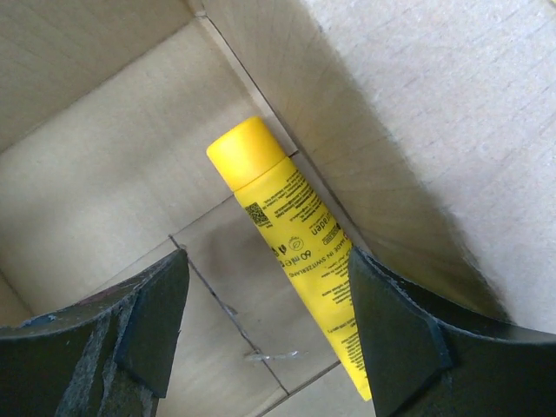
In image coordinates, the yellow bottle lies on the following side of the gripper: right.
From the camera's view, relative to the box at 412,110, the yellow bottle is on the left.
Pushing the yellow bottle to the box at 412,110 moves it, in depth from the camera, closer
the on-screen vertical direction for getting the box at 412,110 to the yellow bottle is down
